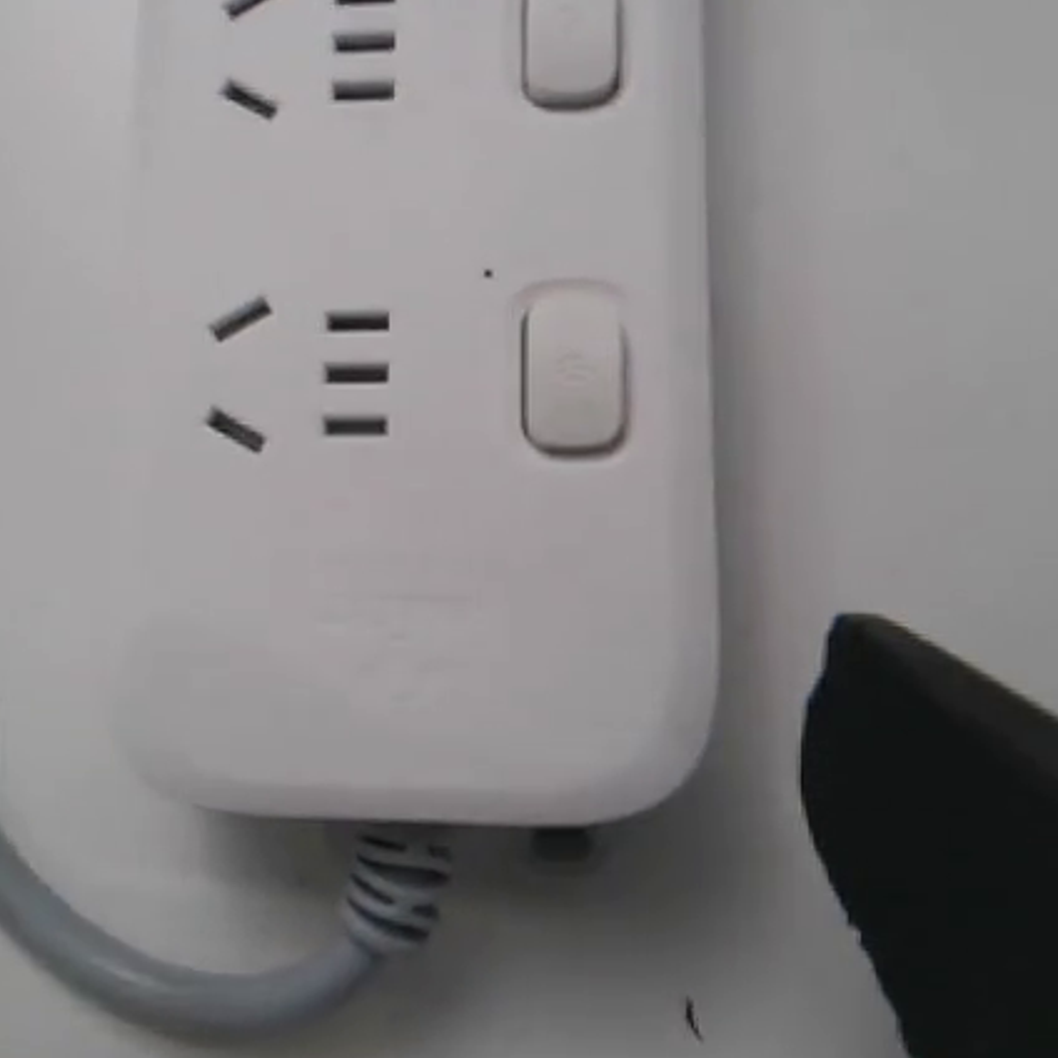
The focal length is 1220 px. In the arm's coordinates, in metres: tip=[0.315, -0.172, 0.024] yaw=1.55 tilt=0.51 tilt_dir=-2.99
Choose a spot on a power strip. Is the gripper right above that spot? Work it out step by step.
Power strip: at (427, 642)
Spot straight below the gripper: (410, 747)
Error right in the image ≈ 0.002 m
Error up in the image ≈ 0.011 m
Image right, in the arm's axes = (cos(yaw), sin(yaw)) = (cos(1.55), sin(1.55)) = (0.021, 1.000)
Image up, in the arm's axes = (-sin(yaw), cos(yaw)) = (-1.000, 0.021)
Move = error right * image right + error up * image up = 0.002 * (0.021, 1.000) + 0.011 * (-1.000, 0.021) = (-0.011, 0.002) m
New position = tip + move = (0.315, -0.172) + (-0.011, 0.002) = (0.304, -0.170) m
Length of the move = sqrt((-0.011)^2 + 0.002^2) = 0.011 m
Lined up (within 0.02 m)? 0.011 < 0.02, so yes
